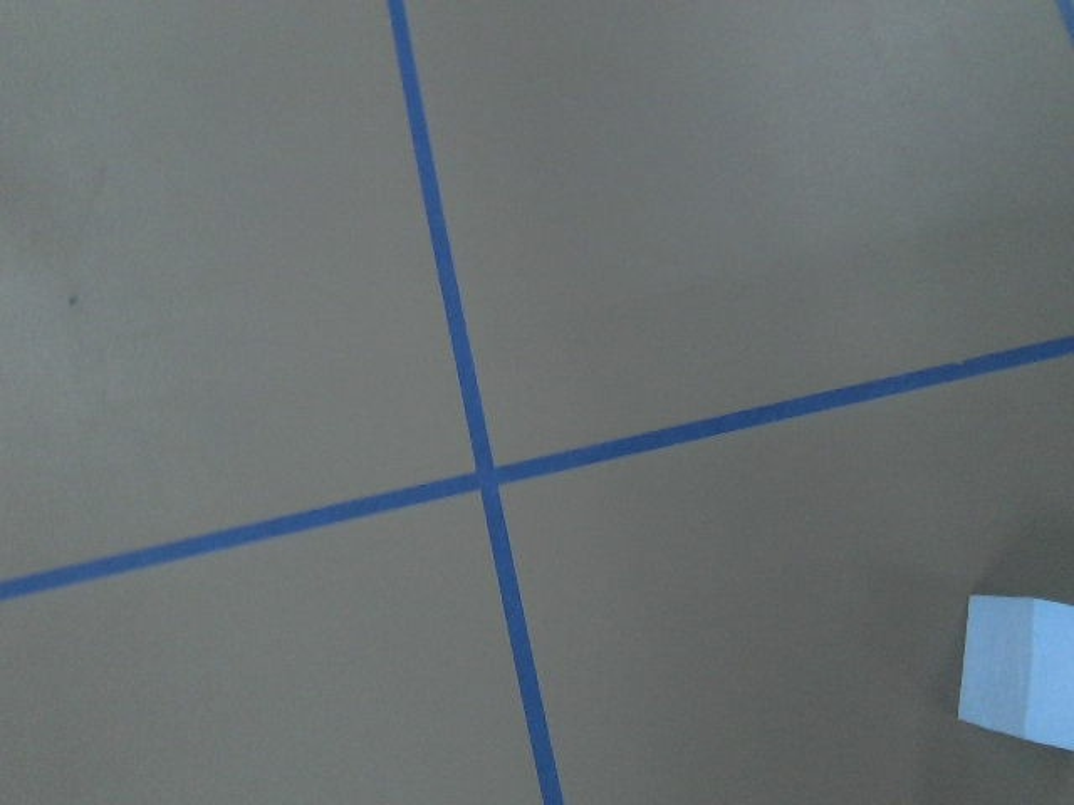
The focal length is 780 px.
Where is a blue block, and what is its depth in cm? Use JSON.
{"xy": [1019, 638], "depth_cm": 35.8}
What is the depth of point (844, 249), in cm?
44.9
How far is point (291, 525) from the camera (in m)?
0.427
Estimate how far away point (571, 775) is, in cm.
39.7
